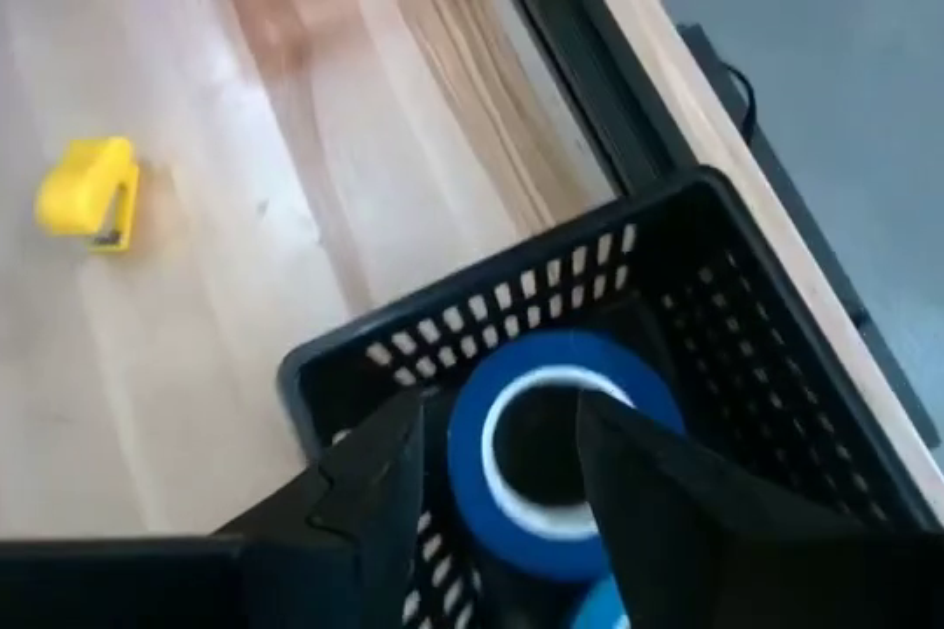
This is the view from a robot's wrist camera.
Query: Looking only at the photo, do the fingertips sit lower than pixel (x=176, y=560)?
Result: No.
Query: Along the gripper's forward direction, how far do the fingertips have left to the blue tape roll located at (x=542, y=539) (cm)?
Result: Looks like 1.7cm.
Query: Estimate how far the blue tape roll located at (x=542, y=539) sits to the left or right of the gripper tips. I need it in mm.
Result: Just about 12mm to the right.
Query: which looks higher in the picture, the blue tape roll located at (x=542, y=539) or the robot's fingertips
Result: The robot's fingertips are higher in the picture.
